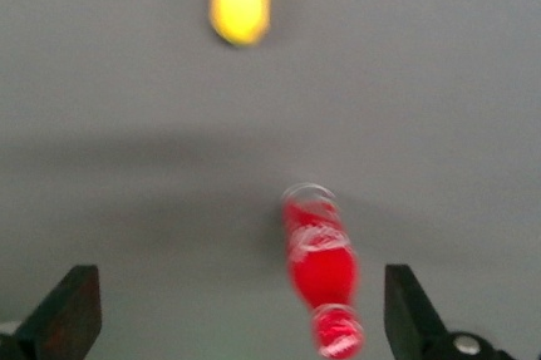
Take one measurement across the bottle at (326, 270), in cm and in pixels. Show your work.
Actual span ≈ 5.0 cm
Edges: (288, 274), (357, 268)
Apparent span = √((357 - 288)² + (274 - 268)²) = 69 px
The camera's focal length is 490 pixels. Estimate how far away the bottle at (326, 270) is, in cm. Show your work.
Depth = focal length × actual span / apparent span = 490 × 5.0 / 69 = 35.5 cm
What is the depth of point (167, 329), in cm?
50.3
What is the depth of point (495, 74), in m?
0.449
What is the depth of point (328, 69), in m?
0.438
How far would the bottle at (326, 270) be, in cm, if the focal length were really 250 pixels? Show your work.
Depth = focal length × actual span / apparent span = 250 × 5.0 / 69 = 18.1 cm
